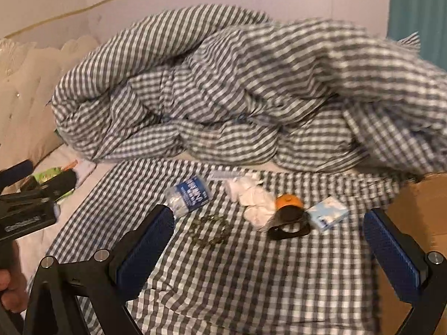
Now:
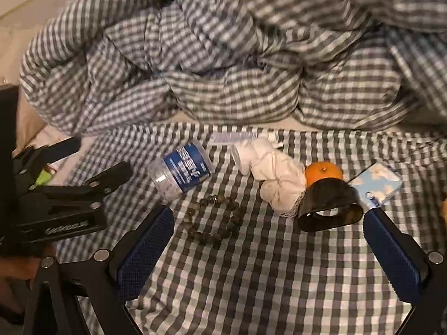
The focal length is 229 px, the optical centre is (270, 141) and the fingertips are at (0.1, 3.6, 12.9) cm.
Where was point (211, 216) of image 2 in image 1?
[209, 229]
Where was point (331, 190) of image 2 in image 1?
[292, 214]
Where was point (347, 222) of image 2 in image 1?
[303, 236]
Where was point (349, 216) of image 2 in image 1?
[305, 232]
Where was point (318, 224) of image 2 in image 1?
[283, 237]
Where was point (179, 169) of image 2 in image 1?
[188, 195]
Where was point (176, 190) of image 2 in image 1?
[184, 210]
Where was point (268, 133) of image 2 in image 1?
[252, 173]
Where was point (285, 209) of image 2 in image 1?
[261, 226]
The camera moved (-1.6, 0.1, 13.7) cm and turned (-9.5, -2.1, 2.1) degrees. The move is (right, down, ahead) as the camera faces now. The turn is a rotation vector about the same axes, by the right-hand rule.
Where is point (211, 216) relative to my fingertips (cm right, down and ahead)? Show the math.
Same point in image 1: (209, 229)
Lens distortion: too large to triangulate
Estimated depth ~ 28.9 cm
Right of the camera ~ -7.8 cm
Down from the camera ~ 10.2 cm
Offset = (right, down, depth) - fingertips = (-7.8, 10.2, 28.9) - (0.1, 3.6, 12.9) = (-7.9, 6.6, 16.0) cm
Between the fingers? no
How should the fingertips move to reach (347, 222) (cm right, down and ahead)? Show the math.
Same point in image 1: (303, 236)
Lens distortion: too large to triangulate
Estimated depth ~ 23.7 cm
Right of the camera ~ 8.7 cm
Down from the camera ~ 9.2 cm
Offset = (right, down, depth) - fingertips = (8.7, 9.2, 23.7) - (0.1, 3.6, 12.9) = (8.6, 5.6, 10.8) cm
Between the fingers? no
